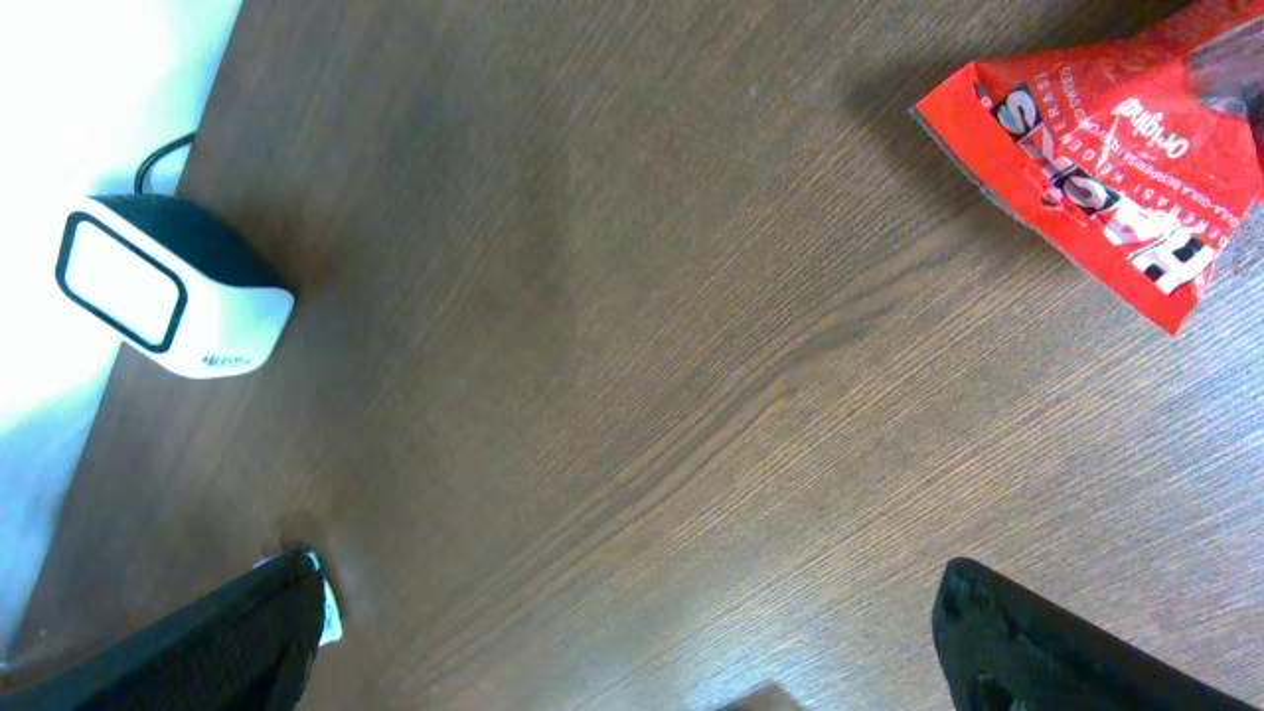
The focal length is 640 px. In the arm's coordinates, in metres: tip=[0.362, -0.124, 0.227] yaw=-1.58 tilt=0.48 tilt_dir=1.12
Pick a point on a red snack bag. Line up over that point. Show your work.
Red snack bag: at (1095, 131)
Spot straight below the gripper: (840, 326)
Error right in the picture: about 0.081 m
Error up in the picture: about 0.080 m
Picture right, in the arm's axes = (cos(yaw), sin(yaw)) = (cos(-1.58), sin(-1.58)) = (-0.009, -1.000)
Picture up, in the arm's axes = (-sin(yaw), cos(yaw)) = (1.000, -0.009)
Move = error right * picture right + error up * picture up = 0.081 * (-0.009, -1.000) + 0.080 * (1.000, -0.009) = (0.079, -0.082) m
New position = tip + move = (0.362, -0.124) + (0.079, -0.082) = (0.441, -0.206) m
Length of the move = sqrt(0.079^2 + (-0.082)^2) = 0.114 m
Lined up before moving (within 0.02 m)? 0.114 >= 0.02, so no
